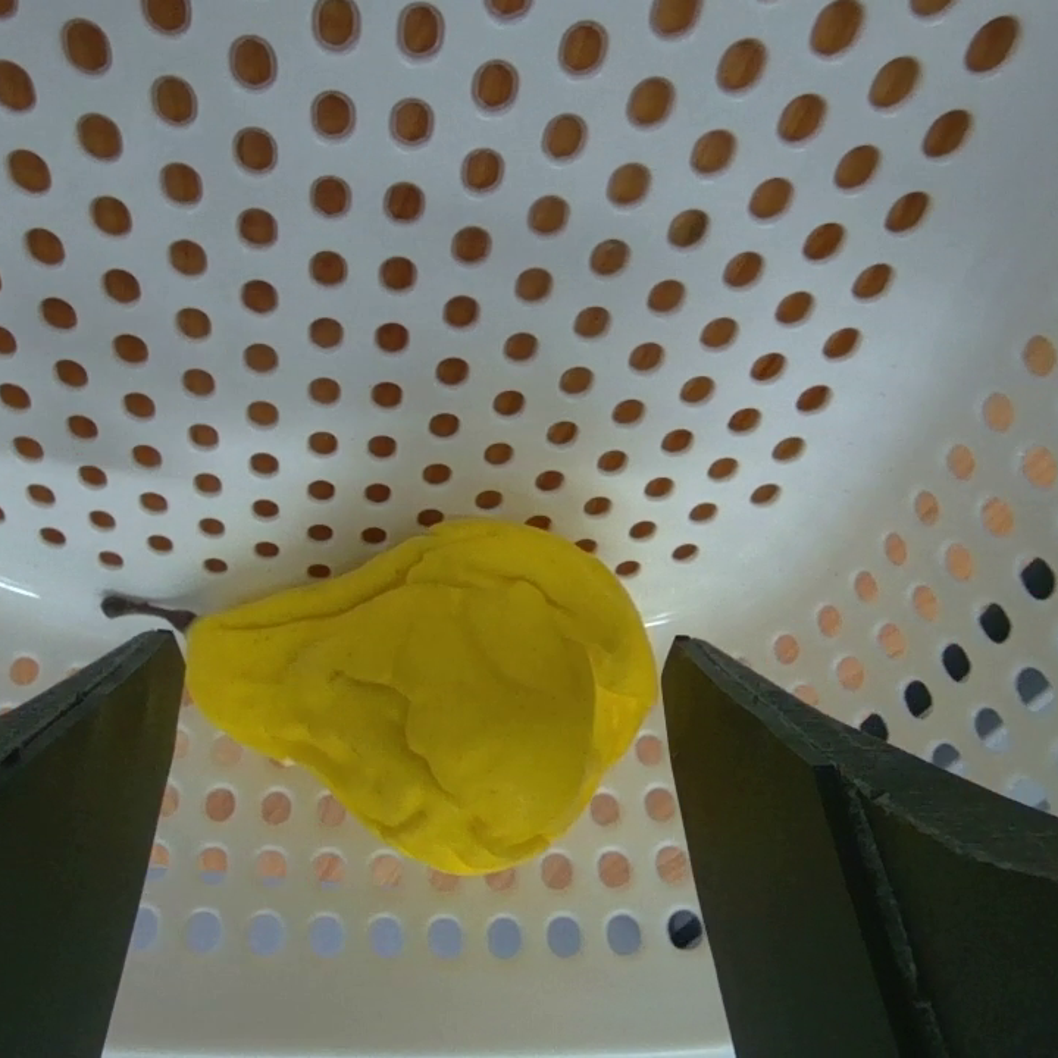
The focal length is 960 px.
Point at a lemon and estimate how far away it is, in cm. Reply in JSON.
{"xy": [425, 697], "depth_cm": 15.3}
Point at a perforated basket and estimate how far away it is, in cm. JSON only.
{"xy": [359, 265], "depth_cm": 14.9}
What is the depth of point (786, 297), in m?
0.15
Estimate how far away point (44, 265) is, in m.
0.15
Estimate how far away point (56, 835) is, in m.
0.10
